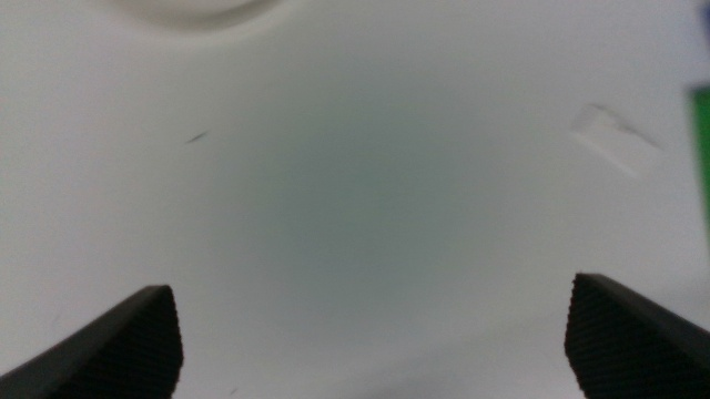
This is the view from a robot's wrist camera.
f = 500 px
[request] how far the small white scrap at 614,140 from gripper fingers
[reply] 26.2 cm.
